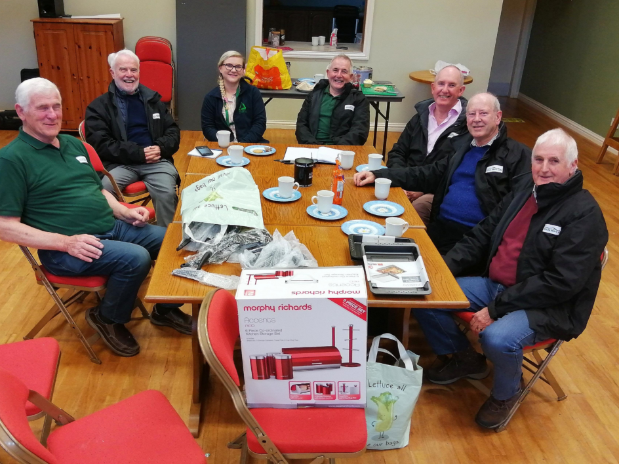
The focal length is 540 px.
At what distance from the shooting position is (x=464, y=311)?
2399mm

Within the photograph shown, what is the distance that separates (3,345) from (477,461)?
1857mm

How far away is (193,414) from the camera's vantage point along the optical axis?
89.0 inches

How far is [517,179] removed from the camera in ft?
9.00

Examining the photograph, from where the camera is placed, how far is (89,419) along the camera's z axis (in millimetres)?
1662

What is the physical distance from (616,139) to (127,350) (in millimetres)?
5436

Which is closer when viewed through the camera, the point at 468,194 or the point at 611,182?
the point at 468,194

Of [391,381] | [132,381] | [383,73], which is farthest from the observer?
[383,73]

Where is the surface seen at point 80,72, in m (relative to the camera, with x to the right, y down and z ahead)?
(-2.39, -1.67, 5.60)

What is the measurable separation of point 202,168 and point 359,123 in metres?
1.44

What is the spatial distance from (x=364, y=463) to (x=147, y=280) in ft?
5.98

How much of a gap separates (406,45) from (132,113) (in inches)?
146

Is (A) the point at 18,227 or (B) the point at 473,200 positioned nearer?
(A) the point at 18,227

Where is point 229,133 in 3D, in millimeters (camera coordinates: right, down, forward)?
(-497, -615, 3355)

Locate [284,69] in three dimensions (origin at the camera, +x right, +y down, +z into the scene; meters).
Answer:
(-0.24, -1.55, 5.11)

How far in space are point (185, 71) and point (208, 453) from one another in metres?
4.71

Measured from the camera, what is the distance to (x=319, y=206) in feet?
8.22

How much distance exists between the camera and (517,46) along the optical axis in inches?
343

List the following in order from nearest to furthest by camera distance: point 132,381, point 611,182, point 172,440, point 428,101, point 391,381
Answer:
point 172,440, point 391,381, point 132,381, point 428,101, point 611,182

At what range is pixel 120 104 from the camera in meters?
3.49

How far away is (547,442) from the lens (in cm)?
228

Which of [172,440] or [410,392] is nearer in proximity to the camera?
[172,440]

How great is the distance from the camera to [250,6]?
5827 millimetres
